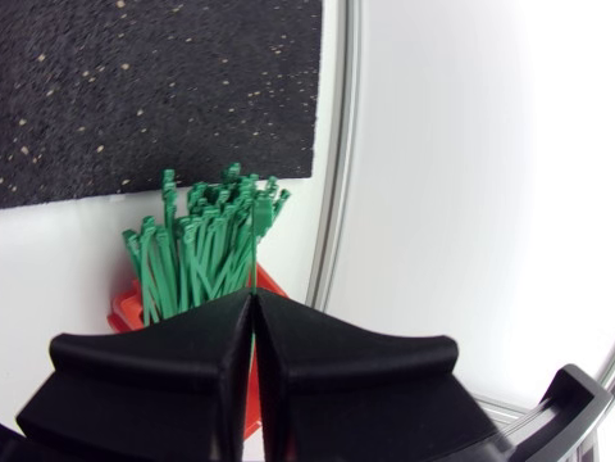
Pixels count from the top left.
What is the distance between the camera and pixel [183, 271]? Tell me briefly.
Answer: Somewhere near 20.5 centimeters.
Less than 10 centimeters from the camera: is that where pixel [46, 200] is? (Y/N)
Answer: N
Find the depth of pixel [493, 335]. Tell me briefly.
Answer: Looks like 46.1 centimeters.
